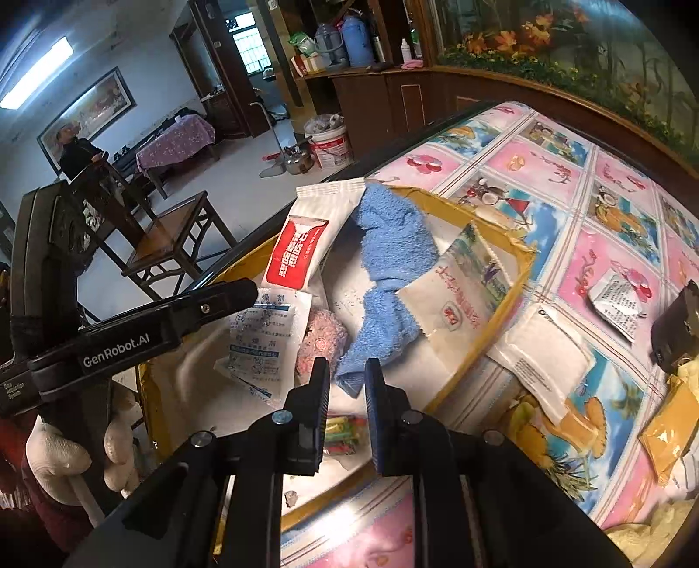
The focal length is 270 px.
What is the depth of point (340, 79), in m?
1.198
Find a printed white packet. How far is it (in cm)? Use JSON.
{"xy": [463, 302], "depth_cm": 16.1}
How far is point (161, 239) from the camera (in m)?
0.974
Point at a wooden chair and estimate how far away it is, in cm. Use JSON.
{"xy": [171, 236], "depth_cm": 95.6}
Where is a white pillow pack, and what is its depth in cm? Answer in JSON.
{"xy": [546, 358], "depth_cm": 14.5}
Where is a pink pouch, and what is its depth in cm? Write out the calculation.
Position in the image: (321, 341)
Opposite edges: (300, 343), (340, 357)
Size in the image = sqrt((340 - 300)^2 + (357 - 343)^2) = 42 px
True size: about 2.8 cm
Depth = focal length * true size / size in the image = 270 * 2.8 / 42 = 18.0 cm
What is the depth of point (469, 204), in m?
0.258
